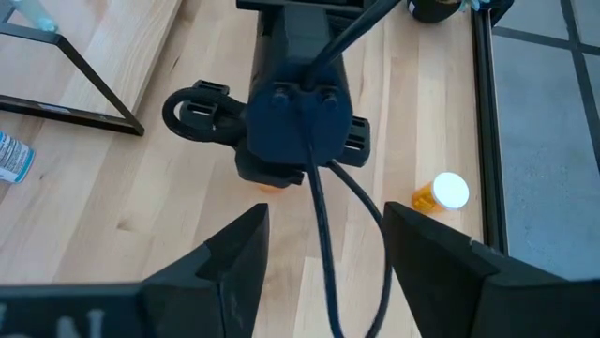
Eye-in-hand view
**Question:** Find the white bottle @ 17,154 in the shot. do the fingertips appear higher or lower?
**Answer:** Lower.

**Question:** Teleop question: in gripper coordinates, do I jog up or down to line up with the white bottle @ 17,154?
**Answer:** Down.

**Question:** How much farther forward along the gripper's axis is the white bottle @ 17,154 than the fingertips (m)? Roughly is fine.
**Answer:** About 0.25 meters.

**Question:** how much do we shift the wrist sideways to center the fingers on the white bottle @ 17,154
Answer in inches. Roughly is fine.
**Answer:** 14 inches left.

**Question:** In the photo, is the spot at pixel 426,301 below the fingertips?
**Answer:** Yes.

